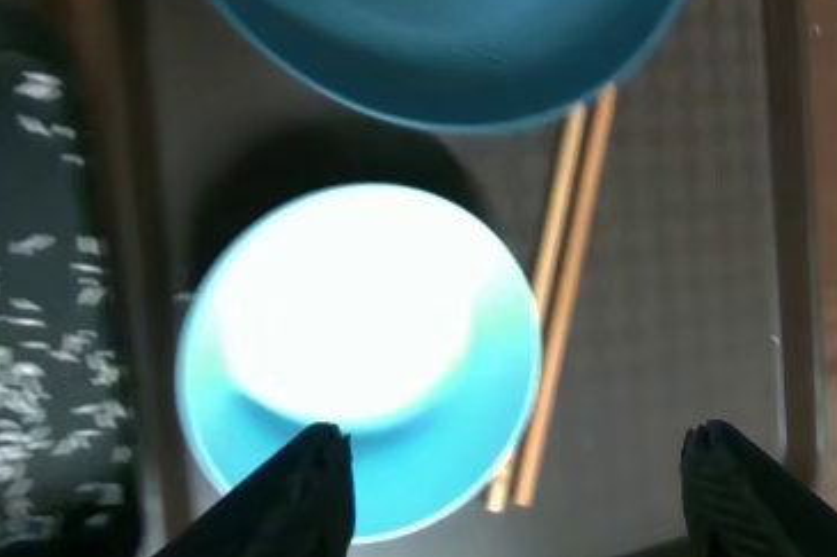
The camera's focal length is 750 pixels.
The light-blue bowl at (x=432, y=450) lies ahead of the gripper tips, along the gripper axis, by 14.2 centimetres.
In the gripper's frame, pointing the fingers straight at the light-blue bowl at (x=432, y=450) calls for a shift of 3.0 centimetres to the left and 13.9 centimetres down.
